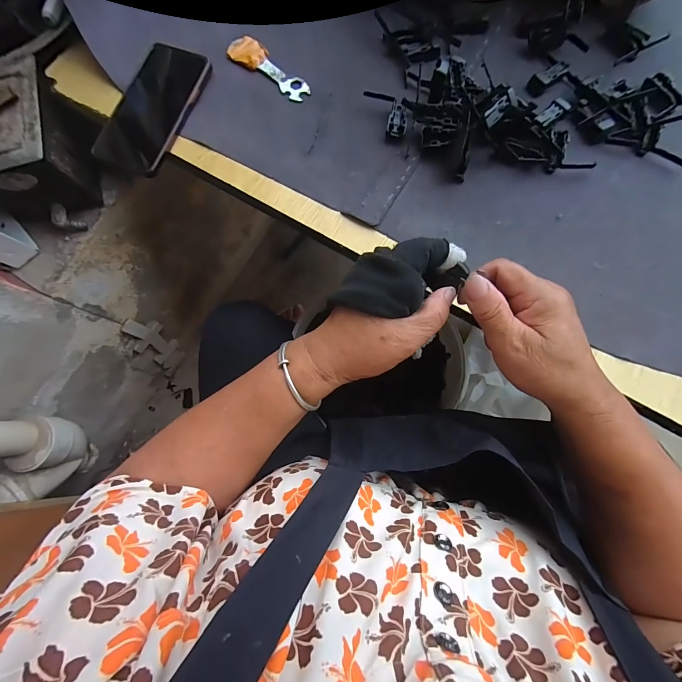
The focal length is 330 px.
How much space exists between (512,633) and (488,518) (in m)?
0.079

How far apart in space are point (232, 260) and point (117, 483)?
0.666 meters

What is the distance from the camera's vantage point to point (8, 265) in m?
0.447

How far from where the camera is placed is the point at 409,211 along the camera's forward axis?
35.5cm

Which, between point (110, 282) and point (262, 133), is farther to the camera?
point (110, 282)

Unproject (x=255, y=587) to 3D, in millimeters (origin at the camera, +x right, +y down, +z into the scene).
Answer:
(-39, 113, 152)

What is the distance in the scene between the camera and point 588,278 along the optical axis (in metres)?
0.334

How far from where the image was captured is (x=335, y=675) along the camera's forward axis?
0.448 feet

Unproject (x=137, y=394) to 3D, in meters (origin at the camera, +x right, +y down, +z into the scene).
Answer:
(-0.475, 0.124, 0.774)

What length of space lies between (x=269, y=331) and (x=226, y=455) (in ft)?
0.736

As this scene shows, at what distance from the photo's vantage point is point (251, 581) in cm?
15.4

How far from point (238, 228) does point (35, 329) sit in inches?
17.30

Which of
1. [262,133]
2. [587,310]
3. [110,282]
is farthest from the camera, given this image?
[110,282]

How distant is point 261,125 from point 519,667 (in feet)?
1.646

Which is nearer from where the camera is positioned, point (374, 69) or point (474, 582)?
point (474, 582)

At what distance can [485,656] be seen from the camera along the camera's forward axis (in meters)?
0.172

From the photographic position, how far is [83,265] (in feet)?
1.609

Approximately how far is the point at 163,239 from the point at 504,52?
57.8 cm

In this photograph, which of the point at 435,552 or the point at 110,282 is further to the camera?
the point at 110,282

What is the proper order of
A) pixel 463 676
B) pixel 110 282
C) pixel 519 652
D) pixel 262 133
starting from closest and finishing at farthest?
pixel 463 676 < pixel 519 652 < pixel 262 133 < pixel 110 282

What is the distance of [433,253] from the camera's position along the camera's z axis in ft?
0.759

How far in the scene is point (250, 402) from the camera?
9.86 inches

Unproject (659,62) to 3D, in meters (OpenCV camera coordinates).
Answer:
(0.373, -0.326, 0.388)
